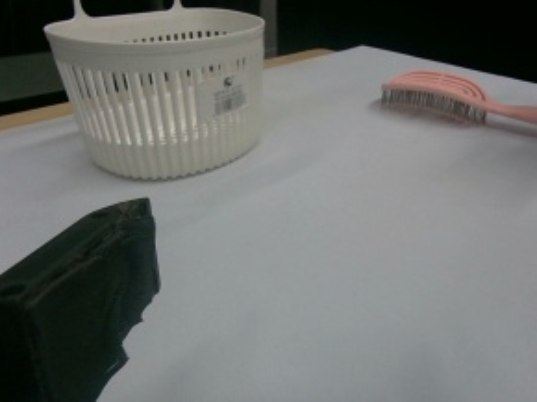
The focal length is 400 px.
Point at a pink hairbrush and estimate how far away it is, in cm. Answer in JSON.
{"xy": [439, 93], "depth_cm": 43.0}
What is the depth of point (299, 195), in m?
0.299
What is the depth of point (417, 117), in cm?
44.5
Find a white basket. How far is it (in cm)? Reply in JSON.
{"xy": [160, 69], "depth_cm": 25.6}
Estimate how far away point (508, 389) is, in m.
0.174
